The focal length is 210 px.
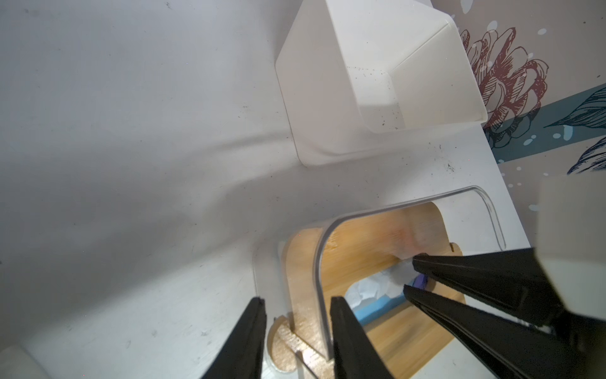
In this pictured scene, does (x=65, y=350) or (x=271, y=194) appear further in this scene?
(x=271, y=194)

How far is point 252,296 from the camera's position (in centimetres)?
17.7

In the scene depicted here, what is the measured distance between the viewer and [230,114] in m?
0.201

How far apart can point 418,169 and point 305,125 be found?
0.703 ft

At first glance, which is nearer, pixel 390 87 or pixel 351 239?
pixel 351 239

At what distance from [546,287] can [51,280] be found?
277 mm

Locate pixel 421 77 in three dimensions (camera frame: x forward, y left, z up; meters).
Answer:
(0.297, -0.171, 0.140)

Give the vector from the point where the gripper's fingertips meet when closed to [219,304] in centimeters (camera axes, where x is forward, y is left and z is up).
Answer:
(6.9, 6.2, -3.6)

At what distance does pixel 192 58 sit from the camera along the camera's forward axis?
19.5 centimetres

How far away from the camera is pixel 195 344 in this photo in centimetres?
15.2

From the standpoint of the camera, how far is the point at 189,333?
0.152 meters

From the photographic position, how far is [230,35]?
0.219 meters

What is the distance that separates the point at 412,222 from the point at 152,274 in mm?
205

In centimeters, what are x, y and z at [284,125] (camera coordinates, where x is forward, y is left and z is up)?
(22.6, 1.5, 5.9)

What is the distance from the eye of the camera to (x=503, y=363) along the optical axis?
0.328 feet

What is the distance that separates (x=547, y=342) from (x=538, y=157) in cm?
56.4

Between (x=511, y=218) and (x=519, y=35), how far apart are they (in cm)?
35.2

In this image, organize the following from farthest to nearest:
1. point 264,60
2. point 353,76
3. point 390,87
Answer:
point 390,87
point 353,76
point 264,60

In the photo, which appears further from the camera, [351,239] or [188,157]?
[188,157]

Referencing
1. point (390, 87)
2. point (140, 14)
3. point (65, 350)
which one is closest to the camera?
point (65, 350)

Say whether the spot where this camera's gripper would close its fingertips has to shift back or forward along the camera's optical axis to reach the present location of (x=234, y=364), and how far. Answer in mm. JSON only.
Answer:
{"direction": "back", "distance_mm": 35}

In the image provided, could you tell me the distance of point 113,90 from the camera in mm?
161

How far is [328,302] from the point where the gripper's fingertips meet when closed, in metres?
0.046

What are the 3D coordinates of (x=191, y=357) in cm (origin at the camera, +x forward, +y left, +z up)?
(15.0, 7.6, -11.4)

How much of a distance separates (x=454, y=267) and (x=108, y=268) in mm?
229

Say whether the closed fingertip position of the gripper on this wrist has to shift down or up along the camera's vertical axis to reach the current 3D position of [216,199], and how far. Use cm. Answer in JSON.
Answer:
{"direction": "up", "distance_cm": 3.9}

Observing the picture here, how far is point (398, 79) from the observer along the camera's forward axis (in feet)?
1.070
